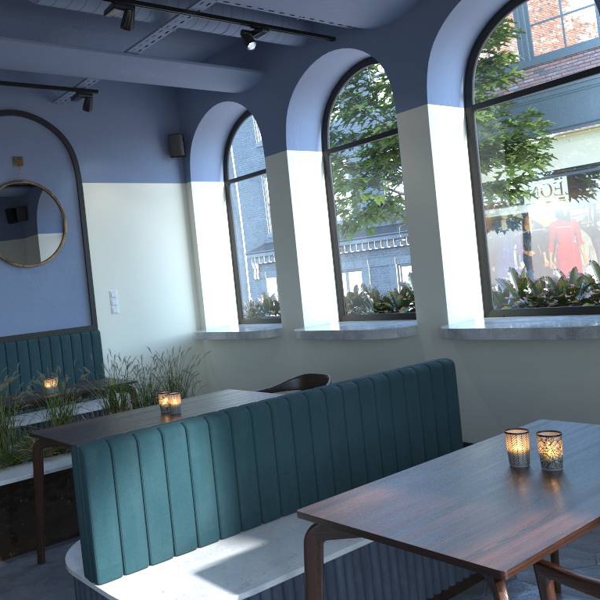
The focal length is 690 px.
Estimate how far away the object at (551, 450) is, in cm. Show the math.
Edges: (548, 430), (552, 471)
Real size ~ 13.6 cm
Size in the image = sqrt((552 - 548)**2 + (471 - 430)**2) = 41 px
Depth = focal length * real size / size in the image = 690 * 13.6 / 41 = 228.9 cm
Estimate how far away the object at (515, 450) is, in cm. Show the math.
Edges: (517, 428), (519, 468)
Real size ~ 13.6 cm
Size in the image = sqrt((519 - 517)**2 + (468 - 428)**2) = 40 px
Depth = focal length * real size / size in the image = 690 * 13.6 / 40 = 234.6 cm
